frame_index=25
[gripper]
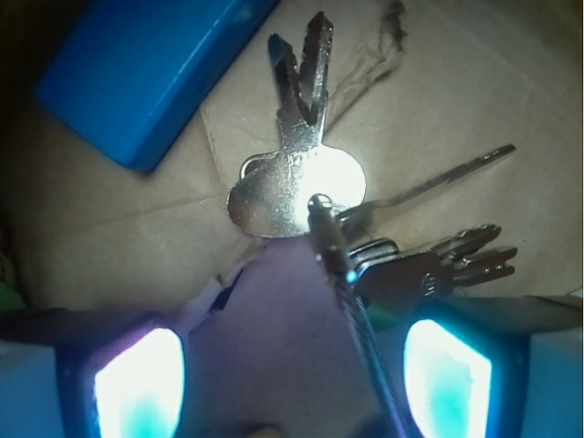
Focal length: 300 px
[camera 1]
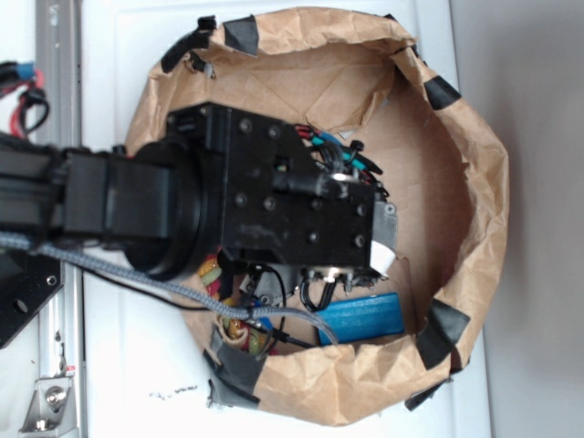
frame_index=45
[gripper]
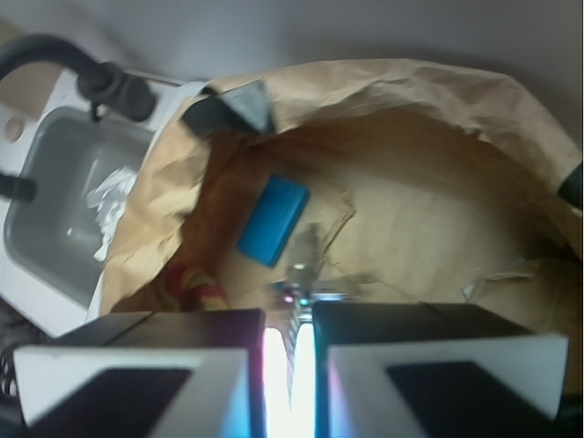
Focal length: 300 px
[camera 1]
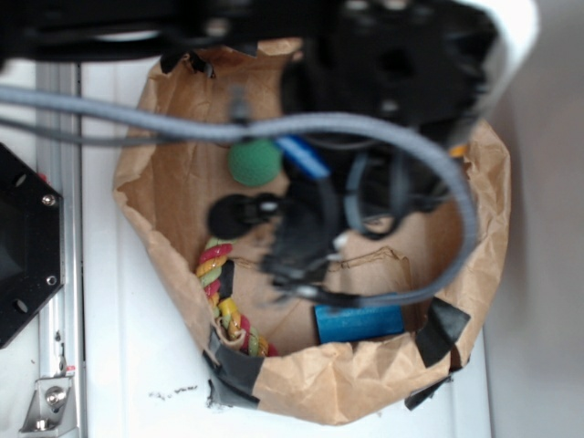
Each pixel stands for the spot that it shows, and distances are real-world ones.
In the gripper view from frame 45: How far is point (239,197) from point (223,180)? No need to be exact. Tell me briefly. Approximately 2cm.
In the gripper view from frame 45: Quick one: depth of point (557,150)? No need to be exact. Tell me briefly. Estimated at 10cm.
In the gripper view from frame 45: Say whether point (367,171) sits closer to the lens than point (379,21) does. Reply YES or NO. NO.
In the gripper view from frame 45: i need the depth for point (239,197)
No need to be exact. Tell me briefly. That's 24cm.
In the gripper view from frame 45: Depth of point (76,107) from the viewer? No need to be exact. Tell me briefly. I'd say 32cm.
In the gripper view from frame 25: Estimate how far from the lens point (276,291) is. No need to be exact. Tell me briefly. Looks like 8cm.
